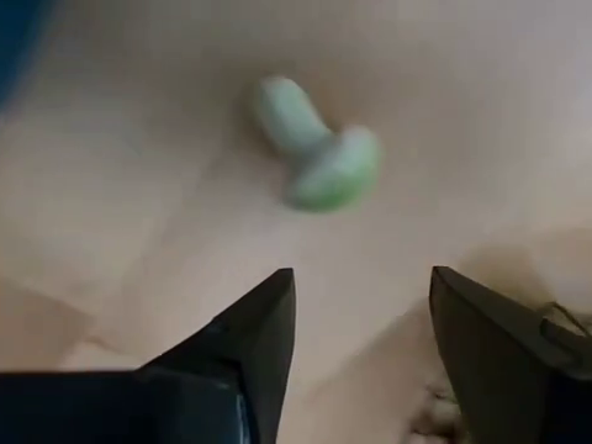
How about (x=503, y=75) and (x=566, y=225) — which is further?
(x=566, y=225)

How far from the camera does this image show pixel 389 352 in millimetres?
165

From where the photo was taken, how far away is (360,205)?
12.8 centimetres

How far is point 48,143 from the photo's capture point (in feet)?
0.374

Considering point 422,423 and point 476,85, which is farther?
point 422,423

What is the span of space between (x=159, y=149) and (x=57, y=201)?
37mm

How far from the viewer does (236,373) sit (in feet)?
0.203

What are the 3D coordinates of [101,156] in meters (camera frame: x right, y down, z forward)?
(-0.055, -0.019, 0.116)

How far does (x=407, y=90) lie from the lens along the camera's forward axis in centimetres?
10.9

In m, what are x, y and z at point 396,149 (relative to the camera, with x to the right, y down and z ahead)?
(0.030, -0.022, 0.118)

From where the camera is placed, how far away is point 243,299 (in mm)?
86

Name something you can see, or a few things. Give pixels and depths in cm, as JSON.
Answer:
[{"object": "pale green mushroom", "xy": [318, 156], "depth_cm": 11.4}]

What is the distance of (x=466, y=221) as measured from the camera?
5.21 inches

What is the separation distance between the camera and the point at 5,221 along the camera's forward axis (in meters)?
0.126

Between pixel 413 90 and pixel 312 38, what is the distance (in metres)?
0.031

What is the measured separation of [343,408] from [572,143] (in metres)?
0.144

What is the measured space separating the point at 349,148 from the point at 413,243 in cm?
4.5

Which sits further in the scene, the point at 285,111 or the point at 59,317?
the point at 59,317
